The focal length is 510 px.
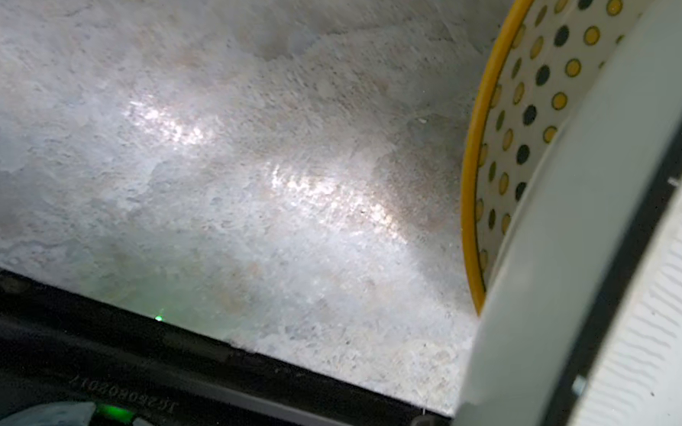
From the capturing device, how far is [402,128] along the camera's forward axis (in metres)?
0.164

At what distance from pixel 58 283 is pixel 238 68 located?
8.6cm

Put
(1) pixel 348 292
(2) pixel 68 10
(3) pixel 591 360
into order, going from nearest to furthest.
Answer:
(3) pixel 591 360, (2) pixel 68 10, (1) pixel 348 292

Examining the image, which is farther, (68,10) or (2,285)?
(2,285)

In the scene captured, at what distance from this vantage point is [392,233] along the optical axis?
0.179 meters

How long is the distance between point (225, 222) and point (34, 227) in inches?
2.11

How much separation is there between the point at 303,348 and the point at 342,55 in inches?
3.90

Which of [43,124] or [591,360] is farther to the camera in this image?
[43,124]

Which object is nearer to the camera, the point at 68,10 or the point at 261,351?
the point at 68,10

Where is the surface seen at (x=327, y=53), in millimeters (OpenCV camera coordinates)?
(-3, -45, 155)

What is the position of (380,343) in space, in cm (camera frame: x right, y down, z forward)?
(1.7, 4.4, 19.7)

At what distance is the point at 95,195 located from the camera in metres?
0.173

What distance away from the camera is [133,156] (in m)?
0.168

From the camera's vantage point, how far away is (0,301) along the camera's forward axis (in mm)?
189

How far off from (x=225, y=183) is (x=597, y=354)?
0.138 m

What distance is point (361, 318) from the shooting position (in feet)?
0.632

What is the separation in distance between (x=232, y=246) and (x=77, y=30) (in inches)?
2.84

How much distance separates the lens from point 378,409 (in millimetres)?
211

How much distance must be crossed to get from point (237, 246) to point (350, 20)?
7.7 centimetres

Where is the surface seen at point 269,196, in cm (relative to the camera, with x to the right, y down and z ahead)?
(-2.1, -0.6, 17.3)

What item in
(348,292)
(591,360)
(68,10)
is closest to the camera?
(591,360)

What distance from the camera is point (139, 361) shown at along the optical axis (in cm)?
19.7

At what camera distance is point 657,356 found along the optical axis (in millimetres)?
153
